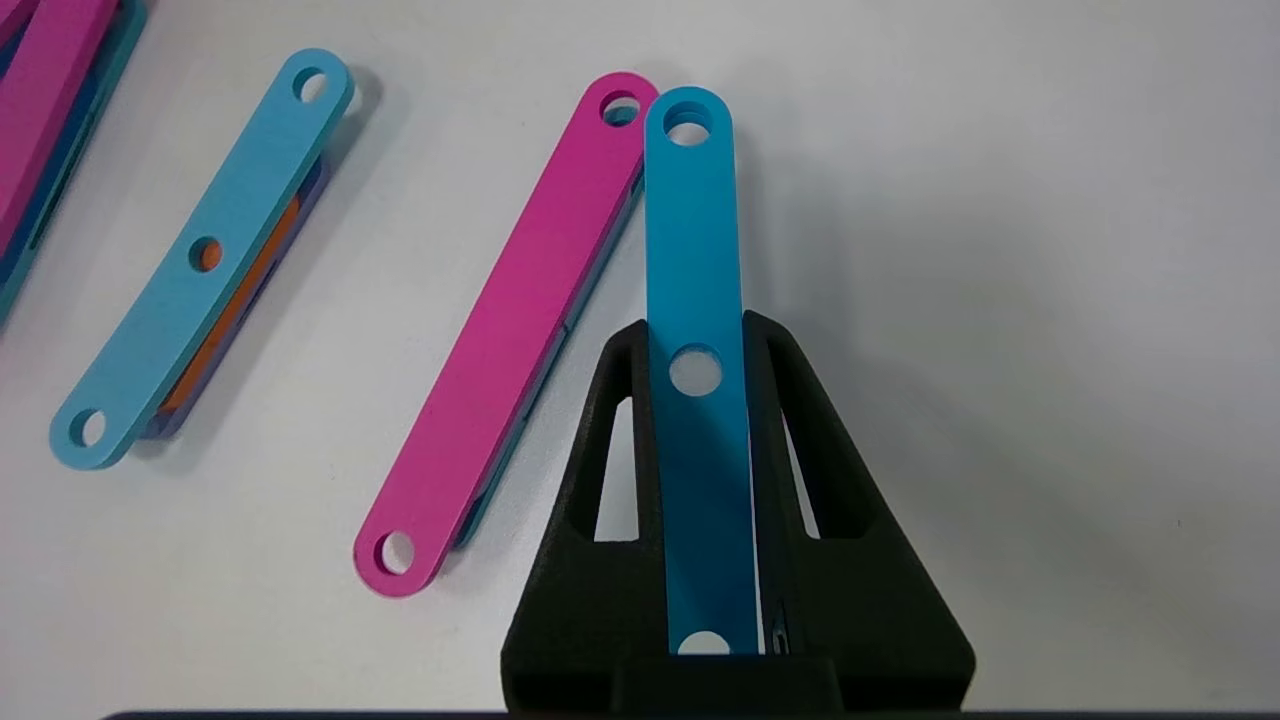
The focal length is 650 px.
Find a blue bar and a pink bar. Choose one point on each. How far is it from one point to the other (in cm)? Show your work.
Blue bar: at (690, 221), depth: about 12.9 cm
Pink bar: at (500, 339), depth: about 14.5 cm
Gap across the image: about 4.7 cm
Depth gap = 14.5 - 12.9 = 1.6 cm
Distance = sqrt(gap across the image^2 + depth gap^2) = sqrt(4.7^2 + 1.6^2) = 5.0 cm
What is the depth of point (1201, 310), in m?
0.138
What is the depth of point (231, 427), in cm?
16.4
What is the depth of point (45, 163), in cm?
17.5
